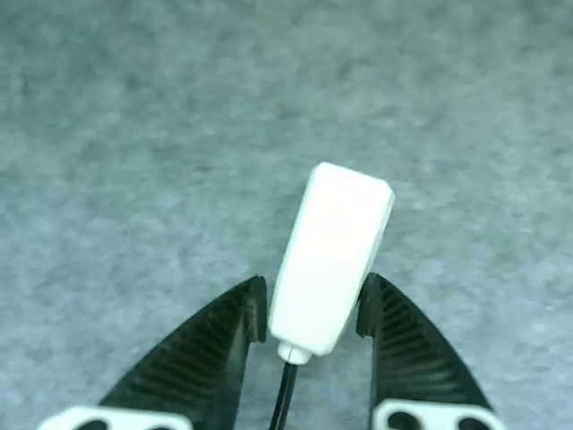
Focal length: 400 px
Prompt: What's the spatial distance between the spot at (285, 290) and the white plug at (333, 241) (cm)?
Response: approximately 2.2 centimeters

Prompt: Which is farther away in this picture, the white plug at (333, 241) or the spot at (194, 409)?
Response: the white plug at (333, 241)

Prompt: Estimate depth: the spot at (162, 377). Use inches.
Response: approximately 3.5 inches

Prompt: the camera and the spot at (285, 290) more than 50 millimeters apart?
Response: yes

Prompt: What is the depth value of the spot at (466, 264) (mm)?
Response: approximately 181 millimeters

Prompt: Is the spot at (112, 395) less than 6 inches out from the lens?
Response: yes

